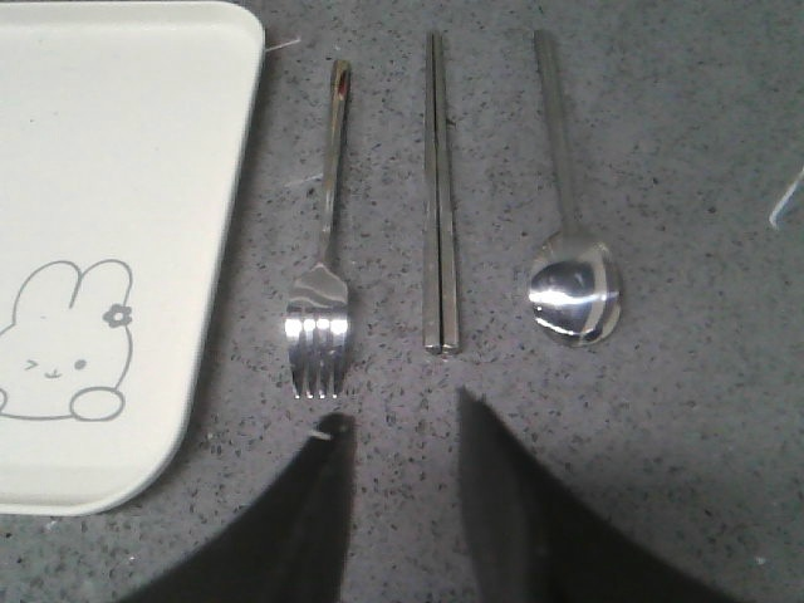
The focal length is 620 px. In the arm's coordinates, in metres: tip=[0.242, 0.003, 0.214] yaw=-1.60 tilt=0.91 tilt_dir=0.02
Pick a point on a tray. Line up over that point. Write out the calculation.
Tray: pixel (127, 97)
Where the gripper would land: (435, 550)
Offset right in the picture: about -0.149 m
Offset up in the picture: about 0.217 m
Picture right, in the arm's axes = (cos(yaw), sin(yaw)) = (cos(-1.60), sin(-1.60)) = (-0.029, -1.000)
Picture up, in the arm's axes = (-sin(yaw), cos(yaw)) = (1.000, -0.029)
Move = offset right * picture right + offset up * picture up = -0.149 * (-0.029, -1.000) + 0.217 * (1.000, -0.029) = (0.221, 0.143) m
Target = tip + move = (0.242, 0.003) + (0.221, 0.143) = (0.463, 0.146) m
Length of the move = sqrt(0.221^2 + 0.143^2) = 0.263 m
Already lined up (within 0.02 m)? 0.263 >= 0.02, so no
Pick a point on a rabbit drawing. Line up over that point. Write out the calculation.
Rabbit drawing: pixel (65, 344)
Where the gripper would land: (435, 550)
Offset right in the picture: about -0.145 m
Offset up in the picture: about 0.078 m
Picture right, in the arm's axes = (cos(yaw), sin(yaw)) = (cos(-1.60), sin(-1.60)) = (-0.029, -1.000)
Picture up, in the arm's axes = (-sin(yaw), cos(yaw)) = (1.000, -0.029)
Move = offset right * picture right + offset up * picture up = -0.145 * (-0.029, -1.000) + 0.078 * (1.000, -0.029) = (0.082, 0.143) m
Target = tip + move = (0.242, 0.003) + (0.082, 0.143) = (0.324, 0.146) m
Length of the move = sqrt(0.082^2 + 0.143^2) = 0.165 m
Already lined up (within 0.02 m)? 0.165 >= 0.02, so no
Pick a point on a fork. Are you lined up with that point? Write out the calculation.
Fork: pixel (317, 320)
Where the gripper would land: (435, 550)
Offset right in the picture: about -0.043 m
Offset up in the picture: about 0.083 m
Picture right, in the arm's axes = (cos(yaw), sin(yaw)) = (cos(-1.60), sin(-1.60)) = (-0.029, -1.000)
Picture up, in the arm's axes = (-sin(yaw), cos(yaw)) = (1.000, -0.029)
Move = offset right * picture right + offset up * picture up = -0.043 * (-0.029, -1.000) + 0.083 * (1.000, -0.029) = (0.084, 0.041) m
Target = tip + move = (0.242, 0.003) + (0.084, 0.041) = (0.326, 0.044) m
Length of the move = sqrt(0.084^2 + 0.041^2) = 0.093 m
Lined up (within 0.02 m)? 0.093 >= 0.02, so no
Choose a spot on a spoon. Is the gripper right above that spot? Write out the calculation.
Spoon: pixel (573, 292)
Where the gripper would land: (435, 550)
Offset right in the picture: about 0.059 m
Offset up in the picture: about 0.096 m
Picture right, in the arm's axes = (cos(yaw), sin(yaw)) = (cos(-1.60), sin(-1.60)) = (-0.029, -1.000)
Picture up, in the arm's axes = (-sin(yaw), cos(yaw)) = (1.000, -0.029)
Move = offset right * picture right + offset up * picture up = 0.059 * (-0.029, -1.000) + 0.096 * (1.000, -0.029) = (0.094, -0.062) m
Target = tip + move = (0.242, 0.003) + (0.094, -0.062) = (0.336, -0.059) m
Length of the move = sqrt(0.094^2 + (-0.062)^2) = 0.113 m
Lined up (within 0.02 m)? 0.113 >= 0.02, so no
